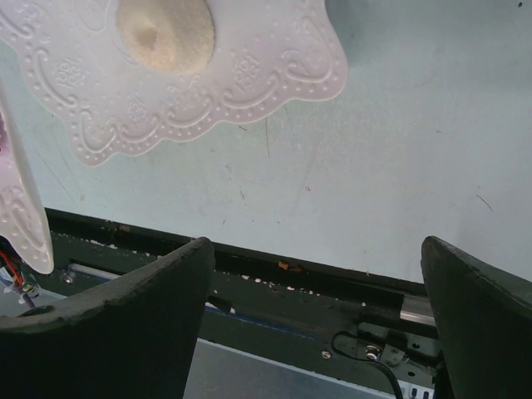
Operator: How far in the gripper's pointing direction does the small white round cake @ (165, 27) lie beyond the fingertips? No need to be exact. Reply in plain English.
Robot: Moving straight along its axis, the tool tip reaches the level of the small white round cake @ (165, 27) after 12 cm.
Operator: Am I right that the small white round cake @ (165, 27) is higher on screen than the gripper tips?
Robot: Yes.
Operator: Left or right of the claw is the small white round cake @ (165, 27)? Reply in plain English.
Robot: To reach the small white round cake @ (165, 27), the hand has to go left.
